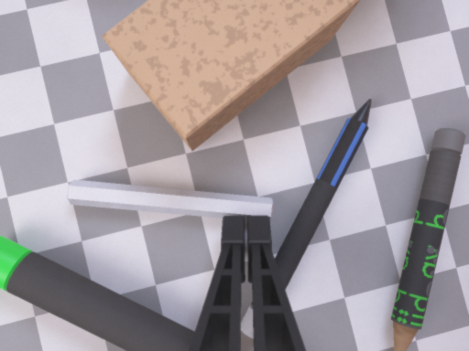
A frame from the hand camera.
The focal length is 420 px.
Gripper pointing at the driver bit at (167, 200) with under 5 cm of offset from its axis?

Yes

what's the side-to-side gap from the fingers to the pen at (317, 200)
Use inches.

Right 1 in

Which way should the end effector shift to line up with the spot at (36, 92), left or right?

Left

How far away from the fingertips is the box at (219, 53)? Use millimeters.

63 mm

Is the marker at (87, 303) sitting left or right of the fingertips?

Left

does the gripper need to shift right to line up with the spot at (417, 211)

Yes

